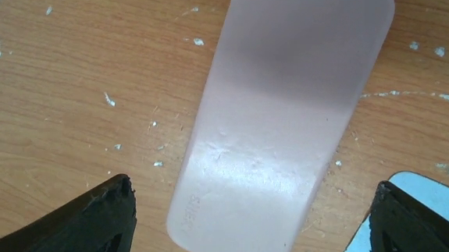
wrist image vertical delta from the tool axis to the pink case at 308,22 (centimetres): up 4
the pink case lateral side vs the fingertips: right
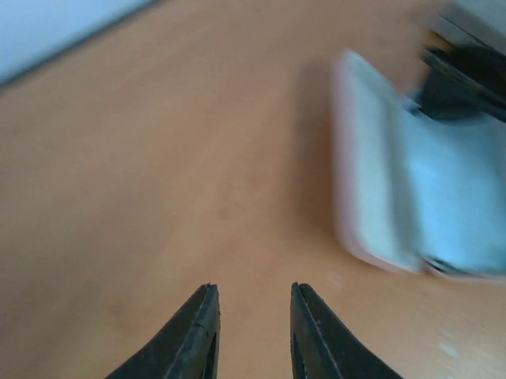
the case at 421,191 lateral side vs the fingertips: right
